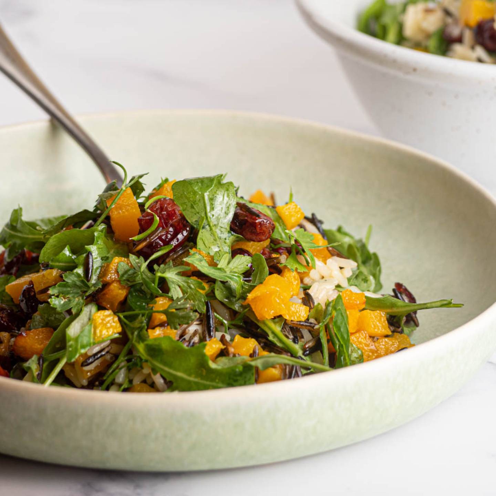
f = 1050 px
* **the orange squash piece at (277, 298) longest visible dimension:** 0.8 in
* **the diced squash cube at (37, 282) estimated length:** 0.7 in
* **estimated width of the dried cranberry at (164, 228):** 0.6 in
